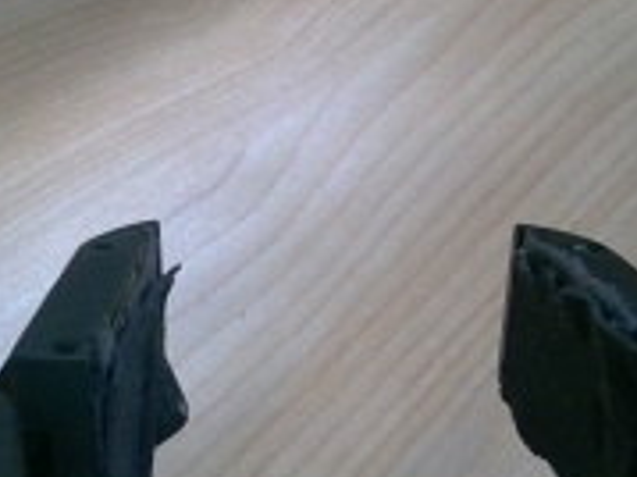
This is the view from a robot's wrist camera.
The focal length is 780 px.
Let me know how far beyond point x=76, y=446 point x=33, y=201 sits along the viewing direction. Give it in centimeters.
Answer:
Roughly 9.2 centimetres
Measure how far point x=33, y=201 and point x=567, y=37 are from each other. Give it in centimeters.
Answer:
Roughly 16.6 centimetres
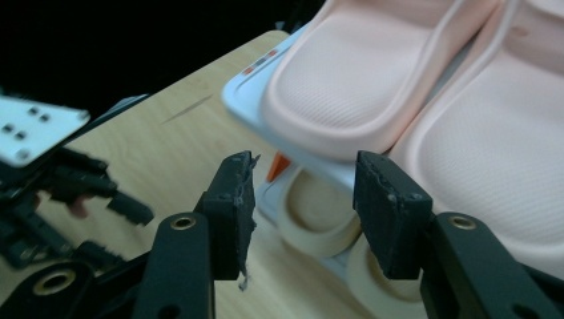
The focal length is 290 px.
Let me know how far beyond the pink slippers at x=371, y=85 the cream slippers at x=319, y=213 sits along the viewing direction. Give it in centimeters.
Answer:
Roughly 8.6 centimetres
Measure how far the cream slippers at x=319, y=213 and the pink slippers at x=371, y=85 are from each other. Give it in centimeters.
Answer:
Roughly 13.9 centimetres
